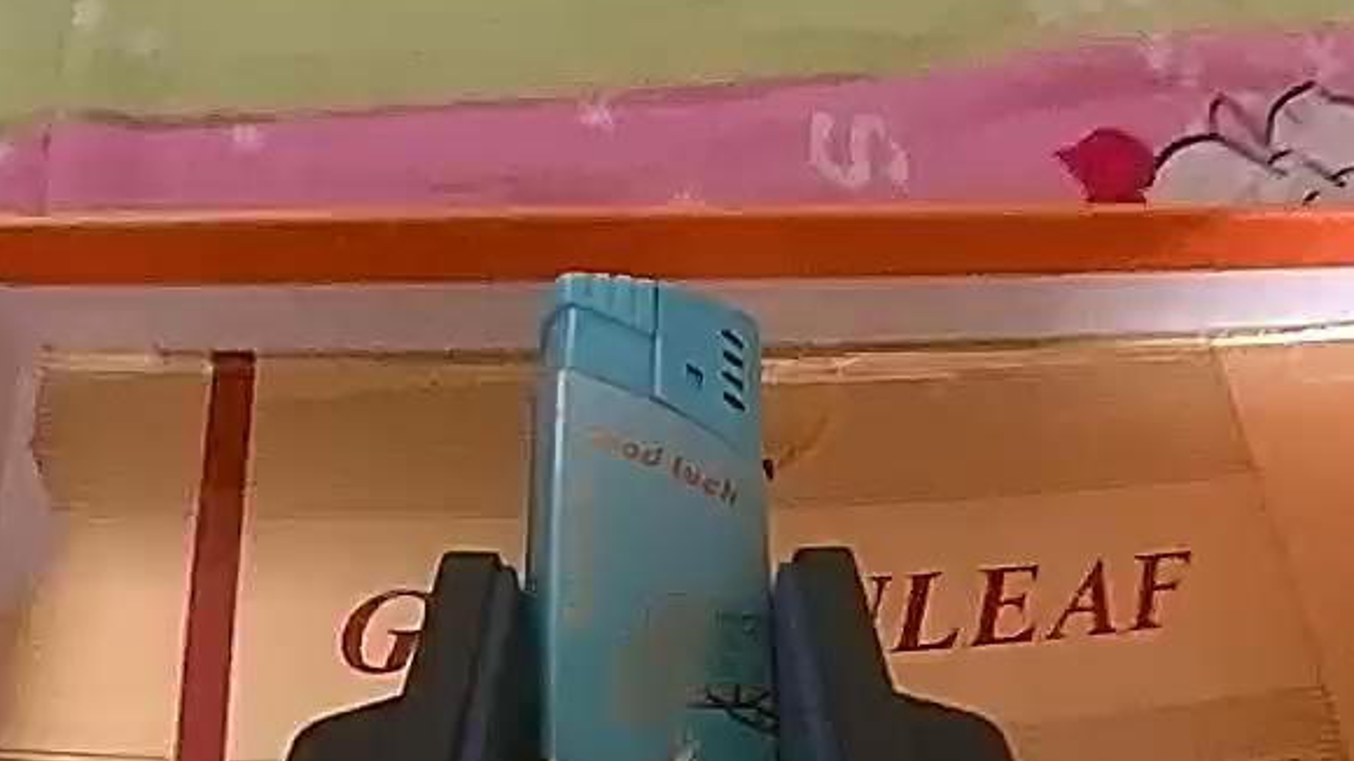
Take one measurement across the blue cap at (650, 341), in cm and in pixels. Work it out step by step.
Real span ≈ 2.2 cm
Endpoints: (554, 292), (760, 397)
Apparent span = √((760 − 554)² + (397 − 292)²) = 231 px
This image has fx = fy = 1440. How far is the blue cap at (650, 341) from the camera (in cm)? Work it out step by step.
Depth = focal length × real span ÷ apparent span = 1440 × 2.2 ÷ 231 = 13.7 cm
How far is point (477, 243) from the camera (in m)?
0.182
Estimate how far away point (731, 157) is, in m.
0.229
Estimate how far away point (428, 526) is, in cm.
18.5
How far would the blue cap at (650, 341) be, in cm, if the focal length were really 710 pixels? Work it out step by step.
Depth = focal length × real span ÷ apparent span = 710 × 2.2 ÷ 231 = 6.8 cm
